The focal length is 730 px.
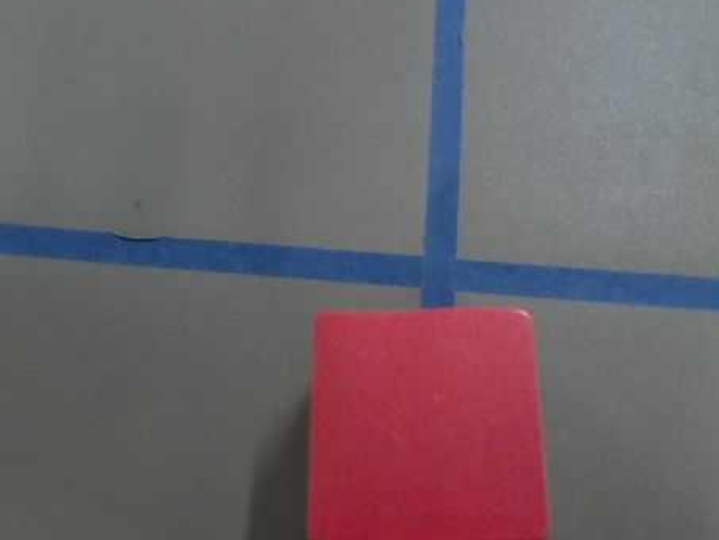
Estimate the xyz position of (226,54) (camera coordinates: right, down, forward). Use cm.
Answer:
(-4.6, -7.4, 24.9)

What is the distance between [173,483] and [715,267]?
6.68 inches

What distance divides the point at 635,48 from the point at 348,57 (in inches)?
3.77

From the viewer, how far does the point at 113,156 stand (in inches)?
9.46

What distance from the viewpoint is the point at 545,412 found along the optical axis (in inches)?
8.26

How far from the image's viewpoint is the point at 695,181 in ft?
0.74

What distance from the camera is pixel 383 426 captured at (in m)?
0.16

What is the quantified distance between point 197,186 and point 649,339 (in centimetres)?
14.6

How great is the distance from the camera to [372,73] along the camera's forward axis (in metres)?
0.24

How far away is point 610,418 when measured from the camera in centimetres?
20.8

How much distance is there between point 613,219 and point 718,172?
0.121ft

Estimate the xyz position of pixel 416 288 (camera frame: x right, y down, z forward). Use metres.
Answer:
(0.017, 0.005, 0.222)

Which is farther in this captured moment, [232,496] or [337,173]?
[337,173]

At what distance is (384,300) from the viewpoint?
0.726 feet

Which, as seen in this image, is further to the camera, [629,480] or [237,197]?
[237,197]

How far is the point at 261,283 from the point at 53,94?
4.00 inches

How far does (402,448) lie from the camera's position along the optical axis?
16.2 centimetres

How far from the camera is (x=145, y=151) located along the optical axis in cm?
24.0

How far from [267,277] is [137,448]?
0.06 metres

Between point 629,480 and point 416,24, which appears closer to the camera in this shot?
point 629,480

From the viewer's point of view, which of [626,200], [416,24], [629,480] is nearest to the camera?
[629,480]

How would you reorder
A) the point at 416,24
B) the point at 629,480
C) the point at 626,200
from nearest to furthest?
the point at 629,480 < the point at 626,200 < the point at 416,24

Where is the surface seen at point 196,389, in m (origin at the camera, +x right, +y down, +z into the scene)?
(-0.048, 0.035, 0.217)
